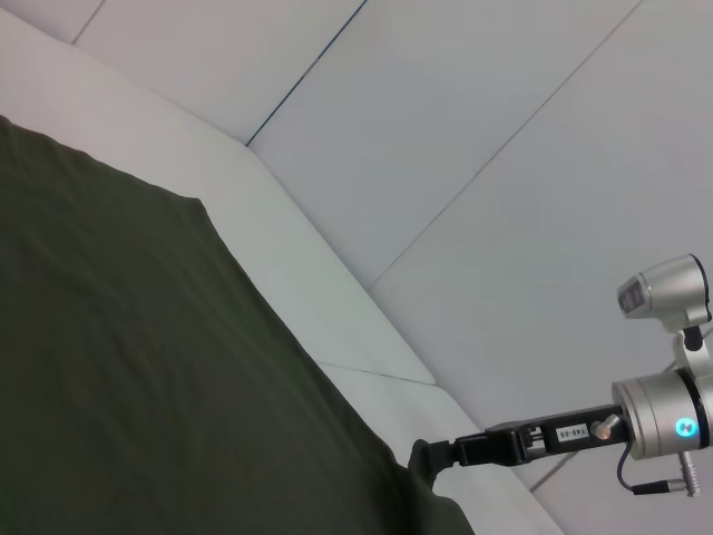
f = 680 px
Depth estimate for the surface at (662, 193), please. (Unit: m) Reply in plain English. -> Roughly 0.884 meters.
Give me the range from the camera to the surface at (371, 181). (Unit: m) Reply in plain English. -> 1.122 meters.
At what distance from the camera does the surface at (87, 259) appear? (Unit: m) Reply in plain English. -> Depth: 0.521 meters.
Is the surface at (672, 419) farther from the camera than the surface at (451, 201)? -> No.
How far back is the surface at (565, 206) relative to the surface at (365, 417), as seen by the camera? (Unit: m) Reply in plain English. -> My estimate is 0.263 meters.
